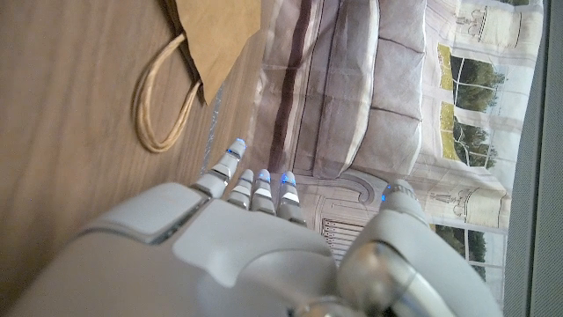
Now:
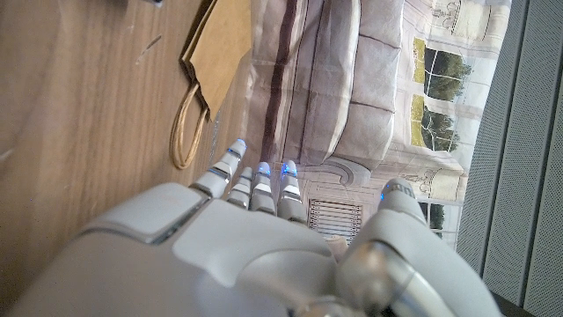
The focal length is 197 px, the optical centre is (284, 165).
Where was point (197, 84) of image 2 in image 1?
[182, 35]
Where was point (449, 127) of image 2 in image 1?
[483, 140]
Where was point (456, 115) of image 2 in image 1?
[492, 128]
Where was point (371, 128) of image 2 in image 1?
[396, 137]
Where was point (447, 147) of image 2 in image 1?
[483, 163]
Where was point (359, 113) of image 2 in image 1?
[381, 119]
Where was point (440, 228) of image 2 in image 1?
[482, 261]
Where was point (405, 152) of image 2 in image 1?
[435, 166]
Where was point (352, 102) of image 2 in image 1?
[372, 108]
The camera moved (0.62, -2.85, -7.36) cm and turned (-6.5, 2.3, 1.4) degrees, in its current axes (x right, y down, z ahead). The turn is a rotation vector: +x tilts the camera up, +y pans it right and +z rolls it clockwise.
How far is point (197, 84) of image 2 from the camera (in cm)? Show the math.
Same point in image 1: (182, 35)
Lens distortion: small, but non-square pixels can throw off triangulation
Estimated depth ~ 21.6 cm
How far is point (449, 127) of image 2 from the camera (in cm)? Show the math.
Same point in image 1: (483, 140)
Lens distortion: small
Without the rotation = (483, 140) rotated by (6.5, -2.3, -1.4) degrees = (471, 114)
Parallax in x = 471 - 449 = 22 px
Pixels from centre = 471 - 284 = 187 px
Depth = (focal length * move right - pixels from centre * move ahead) / parallax = (197 * 0.62 - 187 * (-7.36)) / 22 = (122.14 - (-1376.32)) / 22 = 1498.46 / 22 = 68.1 cm
